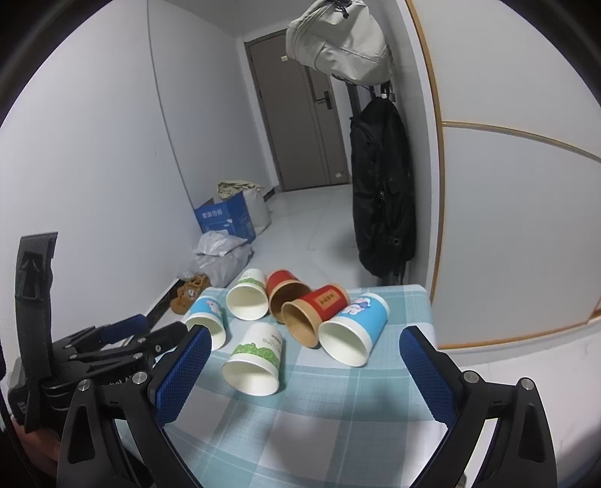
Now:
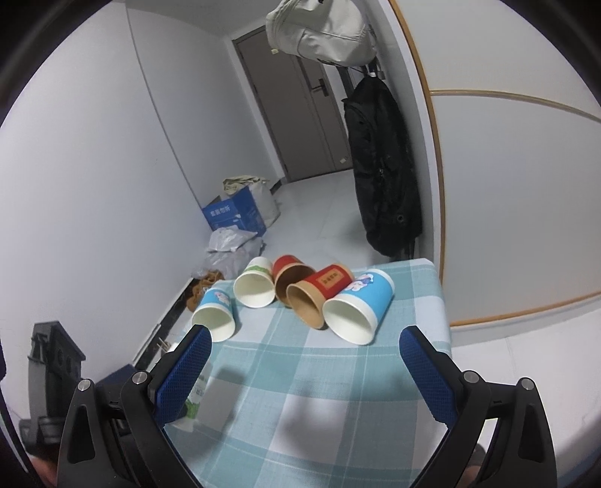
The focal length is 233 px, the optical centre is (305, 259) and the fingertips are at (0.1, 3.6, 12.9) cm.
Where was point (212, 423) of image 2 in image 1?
[200, 434]
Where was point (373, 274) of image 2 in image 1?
[370, 298]
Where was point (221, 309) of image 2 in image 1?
[212, 319]
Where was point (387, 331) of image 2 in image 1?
[379, 354]
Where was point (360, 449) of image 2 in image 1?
[350, 465]
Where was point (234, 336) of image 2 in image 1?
[224, 347]
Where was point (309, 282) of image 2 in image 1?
[306, 302]
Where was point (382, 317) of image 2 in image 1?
[375, 340]
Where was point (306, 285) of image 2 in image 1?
[303, 304]
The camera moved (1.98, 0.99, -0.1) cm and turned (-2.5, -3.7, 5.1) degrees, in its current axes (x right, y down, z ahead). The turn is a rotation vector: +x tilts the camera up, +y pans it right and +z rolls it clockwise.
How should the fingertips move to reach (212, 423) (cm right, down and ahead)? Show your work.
Same point in image 1: (200, 434)
Lens distortion: too large to triangulate
Depth by eye: about 22.5 cm
Right of the camera: about -11.9 cm
Down from the camera: about 20.9 cm
Offset = (right, down, depth) - fingertips = (-11.9, 20.9, 22.5) - (0.1, 3.6, 12.9) = (-12.0, 17.3, 9.6) cm
Is that point where the fingertips would close? no
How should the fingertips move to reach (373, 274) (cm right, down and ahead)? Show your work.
Same point in image 1: (370, 298)
Lens distortion: small
Corrected for the turn = (370, 298) rotated by (2.5, 3.7, -5.1) degrees = (389, 282)
Parallax in x = 389 - 373 = 16 px
Pixels from centre = 389 - 305 = 84 px
Depth = (focal length * move right - pixels from centre * move ahead) / parallax = (233 * 1.98 - 84 * (-0.1)) / 16 = (461.34 - (-8.4)) / 16 = 469.74 / 16 = 29.4 cm
Right of the camera: about 8.8 cm
Down from the camera: about 1.9 cm
Offset = (right, down, depth) - fingertips = (8.8, 1.9, 29.4) - (0.1, 3.6, 12.9) = (8.7, -1.7, 16.5) cm
Is that point where the fingertips would close? no
